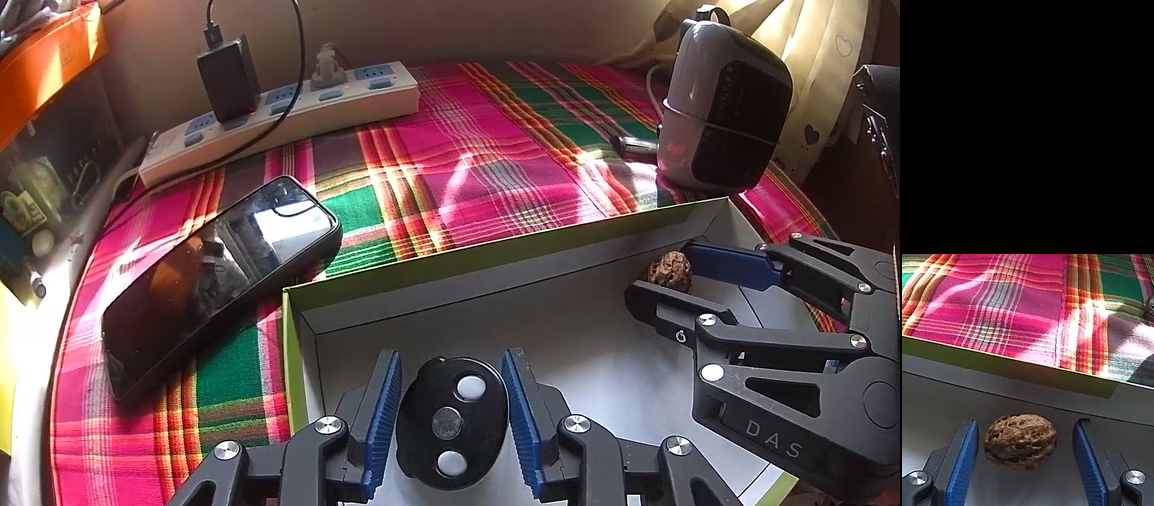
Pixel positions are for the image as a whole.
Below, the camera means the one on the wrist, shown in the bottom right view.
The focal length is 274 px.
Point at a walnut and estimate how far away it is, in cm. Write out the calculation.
Location: (1020, 443)
Endpoints: (985, 435), (1055, 447)
Apparent size = √((1055 − 985)² + (447 − 435)²) = 71 px
Actual size ≈ 3.0 cm
Distance = focal length × actual size ÷ apparent size = 274 × 3.0 ÷ 71 = 11.6 cm
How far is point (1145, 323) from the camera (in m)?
0.189
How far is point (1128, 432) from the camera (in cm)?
13.5
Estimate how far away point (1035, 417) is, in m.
0.115
